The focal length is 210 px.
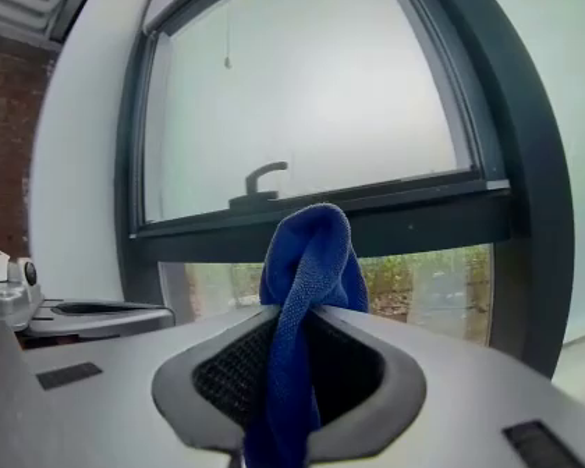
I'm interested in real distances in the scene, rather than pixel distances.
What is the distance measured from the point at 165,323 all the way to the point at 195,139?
0.509m

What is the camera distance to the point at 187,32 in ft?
1.609

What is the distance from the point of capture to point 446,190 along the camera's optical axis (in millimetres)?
244

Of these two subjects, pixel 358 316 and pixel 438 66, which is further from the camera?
pixel 438 66

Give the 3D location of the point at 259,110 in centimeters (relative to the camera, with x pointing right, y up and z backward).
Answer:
(-7.6, 27.7, -42.1)

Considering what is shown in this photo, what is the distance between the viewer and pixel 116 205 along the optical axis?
52.8 cm

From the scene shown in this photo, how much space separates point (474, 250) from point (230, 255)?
0.484m

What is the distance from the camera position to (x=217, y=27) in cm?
43.6

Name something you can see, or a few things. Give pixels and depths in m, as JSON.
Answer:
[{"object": "cloth", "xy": [300, 311], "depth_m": 0.105}]

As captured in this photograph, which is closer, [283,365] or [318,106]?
[283,365]

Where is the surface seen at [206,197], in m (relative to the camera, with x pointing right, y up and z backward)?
(-0.220, 0.091, -0.508)

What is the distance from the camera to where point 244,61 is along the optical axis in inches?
16.46

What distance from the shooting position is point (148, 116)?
1.799ft

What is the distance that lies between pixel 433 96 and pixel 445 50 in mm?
94

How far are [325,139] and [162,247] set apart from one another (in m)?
0.490

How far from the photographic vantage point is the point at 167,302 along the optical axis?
64.7 cm

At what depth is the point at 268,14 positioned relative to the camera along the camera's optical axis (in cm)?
37.3

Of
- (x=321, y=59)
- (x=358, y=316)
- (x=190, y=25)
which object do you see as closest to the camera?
(x=358, y=316)
